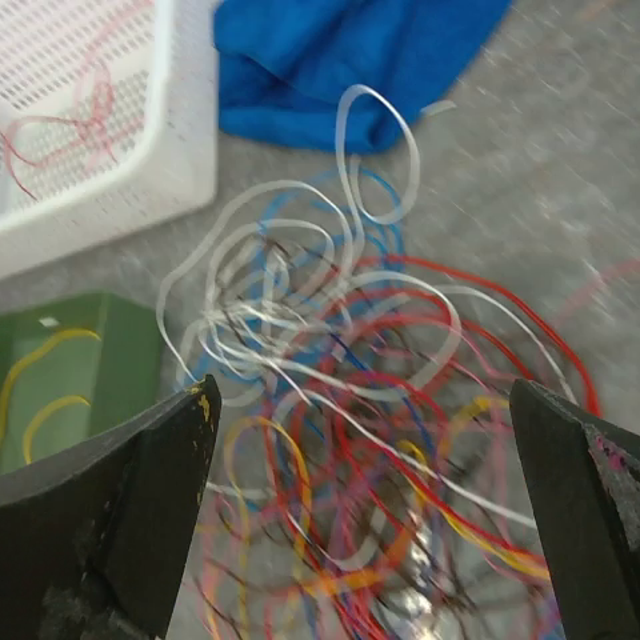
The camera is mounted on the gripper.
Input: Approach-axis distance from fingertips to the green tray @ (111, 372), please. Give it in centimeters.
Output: 12.6 cm
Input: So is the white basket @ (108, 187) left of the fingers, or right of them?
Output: left
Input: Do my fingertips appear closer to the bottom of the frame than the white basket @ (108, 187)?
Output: yes
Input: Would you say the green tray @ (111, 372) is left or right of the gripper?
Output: left
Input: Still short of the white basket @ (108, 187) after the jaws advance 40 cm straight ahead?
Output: no
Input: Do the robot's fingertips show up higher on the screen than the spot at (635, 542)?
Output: yes
